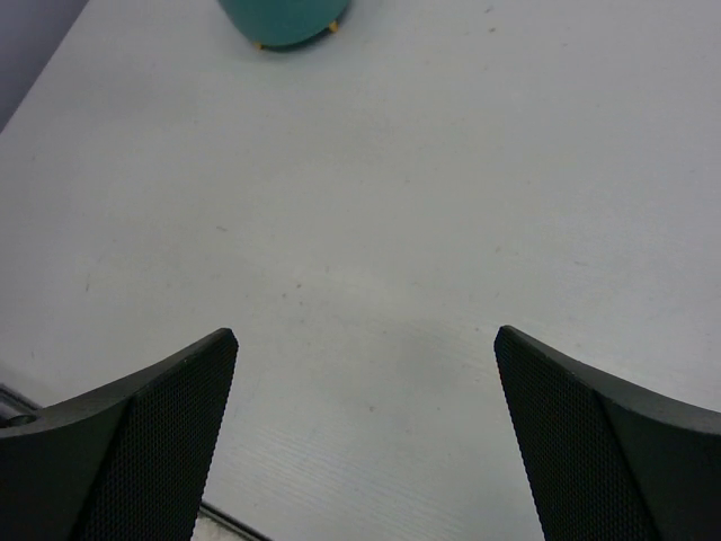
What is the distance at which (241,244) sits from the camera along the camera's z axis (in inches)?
16.43

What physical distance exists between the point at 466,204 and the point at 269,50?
0.986 feet

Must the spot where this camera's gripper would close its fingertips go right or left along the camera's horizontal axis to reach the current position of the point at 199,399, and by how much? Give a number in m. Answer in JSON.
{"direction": "left", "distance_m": 0.044}

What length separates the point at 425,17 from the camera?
0.46 m

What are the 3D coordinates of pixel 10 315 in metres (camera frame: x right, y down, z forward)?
(-0.375, 0.039, 0.458)

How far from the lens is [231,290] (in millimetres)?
403

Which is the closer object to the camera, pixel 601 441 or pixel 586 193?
pixel 601 441

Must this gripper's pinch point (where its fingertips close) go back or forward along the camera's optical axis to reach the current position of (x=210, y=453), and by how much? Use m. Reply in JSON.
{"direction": "back", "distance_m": 0.024}

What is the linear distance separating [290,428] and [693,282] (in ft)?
1.04

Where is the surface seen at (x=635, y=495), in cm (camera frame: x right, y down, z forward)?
(4.4, 3.6, 7.2)

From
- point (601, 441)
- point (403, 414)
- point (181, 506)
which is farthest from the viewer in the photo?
point (403, 414)

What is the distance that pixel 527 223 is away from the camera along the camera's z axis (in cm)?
35.8

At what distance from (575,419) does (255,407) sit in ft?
1.02

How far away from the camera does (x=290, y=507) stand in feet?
1.08

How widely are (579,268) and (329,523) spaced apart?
265 mm

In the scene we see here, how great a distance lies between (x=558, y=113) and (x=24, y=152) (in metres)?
0.61

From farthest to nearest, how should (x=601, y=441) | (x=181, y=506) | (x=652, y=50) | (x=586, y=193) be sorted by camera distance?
1. (x=652, y=50)
2. (x=586, y=193)
3. (x=181, y=506)
4. (x=601, y=441)

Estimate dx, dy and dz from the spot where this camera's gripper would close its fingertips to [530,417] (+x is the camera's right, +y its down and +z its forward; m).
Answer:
(0.045, 0.020, -0.030)

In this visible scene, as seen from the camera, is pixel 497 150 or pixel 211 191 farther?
pixel 211 191

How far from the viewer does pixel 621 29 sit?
15.61 inches

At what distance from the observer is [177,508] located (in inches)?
4.09

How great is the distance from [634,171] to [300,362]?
12.21 inches

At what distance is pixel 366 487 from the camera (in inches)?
12.60

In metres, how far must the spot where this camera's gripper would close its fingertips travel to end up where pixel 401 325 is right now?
0.21

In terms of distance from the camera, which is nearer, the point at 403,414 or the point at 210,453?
the point at 210,453

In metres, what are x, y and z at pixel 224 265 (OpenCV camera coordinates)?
(-0.135, -0.011, 0.413)

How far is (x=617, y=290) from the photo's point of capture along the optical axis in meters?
0.32
